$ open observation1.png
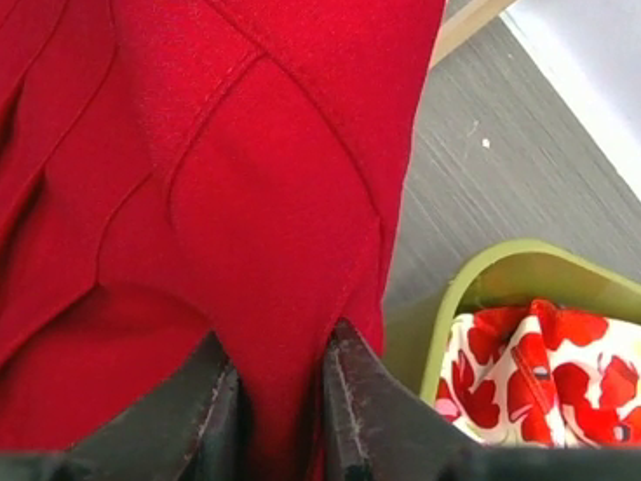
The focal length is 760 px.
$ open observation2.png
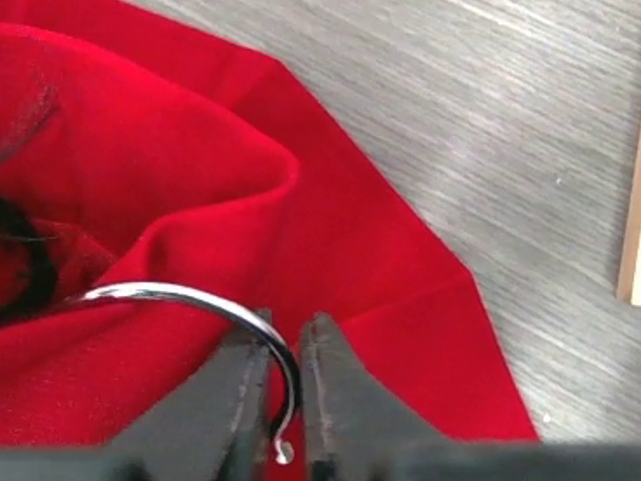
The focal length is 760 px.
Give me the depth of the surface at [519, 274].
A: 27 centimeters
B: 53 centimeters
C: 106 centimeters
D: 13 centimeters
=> A
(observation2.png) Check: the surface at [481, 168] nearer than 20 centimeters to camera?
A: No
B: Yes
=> A
